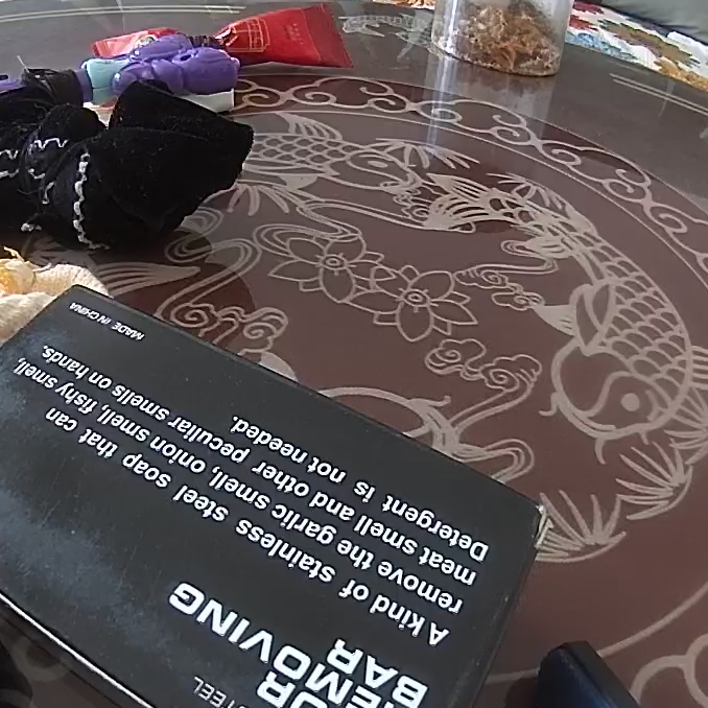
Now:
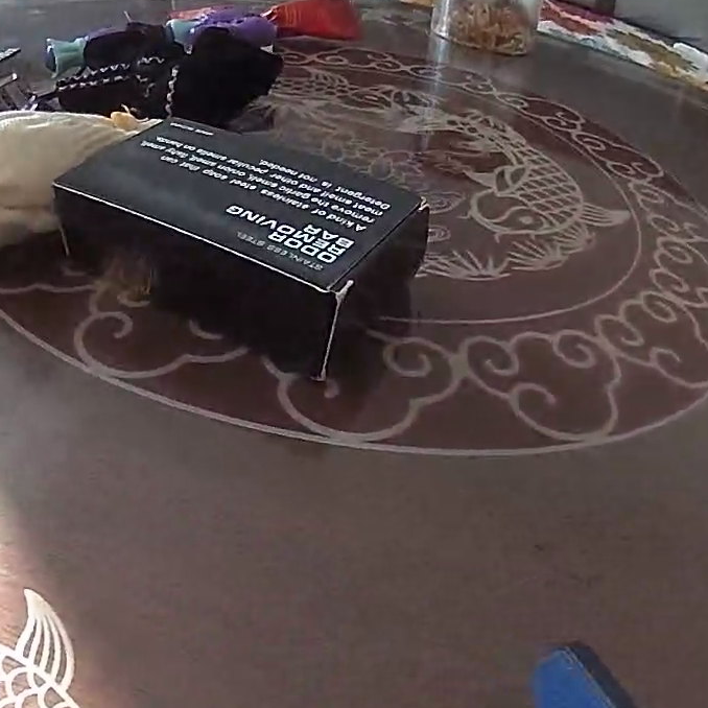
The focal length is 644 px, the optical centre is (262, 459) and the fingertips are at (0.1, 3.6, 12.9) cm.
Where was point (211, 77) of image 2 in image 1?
[139, 173]
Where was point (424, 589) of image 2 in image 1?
out of view
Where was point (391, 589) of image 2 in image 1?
out of view
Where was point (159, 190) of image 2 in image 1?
[47, 532]
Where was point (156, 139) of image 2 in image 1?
[42, 354]
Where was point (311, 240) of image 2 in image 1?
[344, 695]
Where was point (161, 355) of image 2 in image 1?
out of view
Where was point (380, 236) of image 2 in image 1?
[475, 657]
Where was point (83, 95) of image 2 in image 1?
out of view
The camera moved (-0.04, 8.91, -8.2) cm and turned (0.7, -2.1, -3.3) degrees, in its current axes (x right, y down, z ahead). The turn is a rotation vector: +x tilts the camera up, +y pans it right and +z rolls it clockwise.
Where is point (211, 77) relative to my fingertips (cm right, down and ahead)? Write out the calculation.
Same point in image 1: (139, 173)
Lens distortion: too large to triangulate
Depth ≈ 24.5 cm
Right of the camera ≈ -2.2 cm
Down from the camera ≈ -16.7 cm
From the fingertips = (right, down, depth) - fingertips = (-2.2, -16.7, 24.5) - (0.1, 3.6, 12.9) = (-2.3, -20.3, 11.6) cm
Between the fingers? no
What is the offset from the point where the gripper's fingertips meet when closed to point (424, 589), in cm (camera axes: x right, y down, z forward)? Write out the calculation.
Same point in image 1: out of view, so can't triangulate
Depth ≈ 13.9 cm
Right of the camera = (x - centre x) * depth / focal length = (424 - 262) * 13.9 / 644 = 3.5 cm
Down from the camera = (y - centre y) * depth / focal length = (589 - 459) * 13.9 / 644 = 2.8 cm
From the fingertips = (right, down, depth) - fingertips = (3.5, 2.8, 13.9) - (0.1, 3.6, 12.9) = (3.4, -0.8, 1.0) cm
Between the fingers? maybe
